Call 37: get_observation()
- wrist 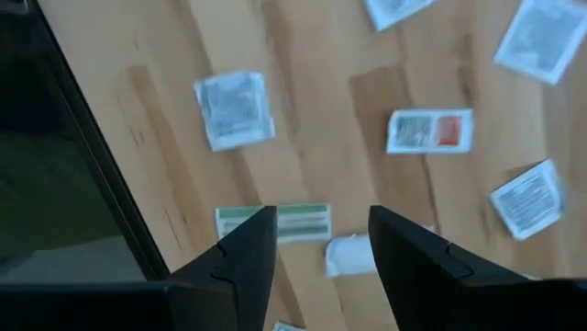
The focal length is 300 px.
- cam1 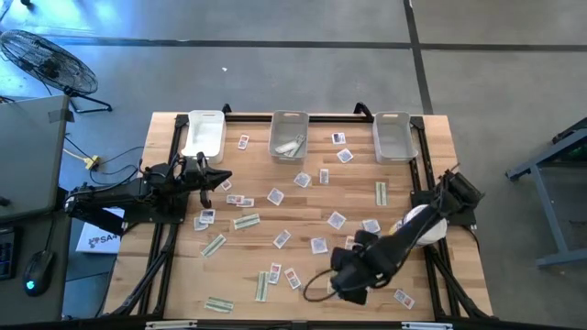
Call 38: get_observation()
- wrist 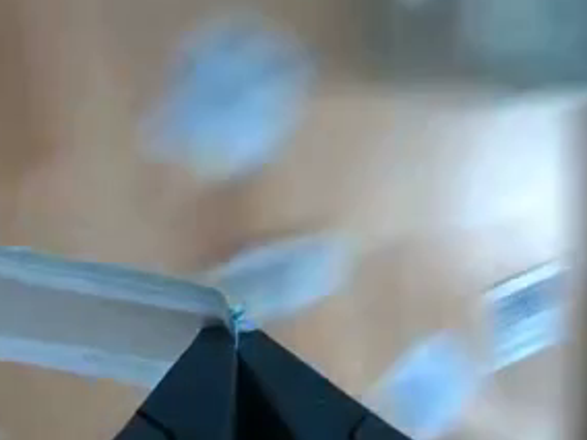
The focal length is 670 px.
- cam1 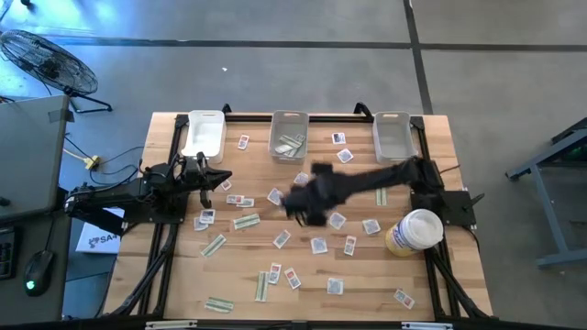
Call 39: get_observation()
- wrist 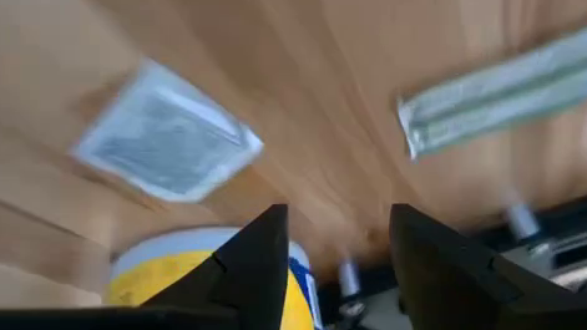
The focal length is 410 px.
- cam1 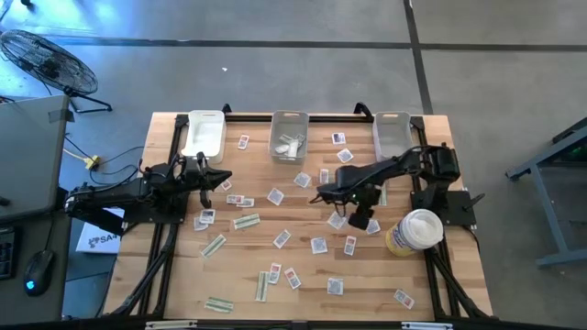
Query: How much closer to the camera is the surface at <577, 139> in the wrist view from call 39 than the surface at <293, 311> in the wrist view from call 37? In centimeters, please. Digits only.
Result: 7.2
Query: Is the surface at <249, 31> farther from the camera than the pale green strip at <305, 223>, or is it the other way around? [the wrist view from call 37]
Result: pale green strip at <305, 223>
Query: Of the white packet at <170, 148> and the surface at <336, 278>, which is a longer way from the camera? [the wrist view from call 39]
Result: surface at <336, 278>
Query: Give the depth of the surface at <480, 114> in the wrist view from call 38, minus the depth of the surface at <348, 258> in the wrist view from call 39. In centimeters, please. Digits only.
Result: 9.6
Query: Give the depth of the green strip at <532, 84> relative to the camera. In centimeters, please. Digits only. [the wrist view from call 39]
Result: 15.7
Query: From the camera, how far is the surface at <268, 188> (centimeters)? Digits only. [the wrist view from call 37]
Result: 23.3
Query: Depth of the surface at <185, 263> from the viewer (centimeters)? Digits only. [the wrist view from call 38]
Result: 27.5
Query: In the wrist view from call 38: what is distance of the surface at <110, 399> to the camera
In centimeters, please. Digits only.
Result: 26.3
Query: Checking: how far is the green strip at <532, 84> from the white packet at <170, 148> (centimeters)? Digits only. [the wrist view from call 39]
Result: 14.6
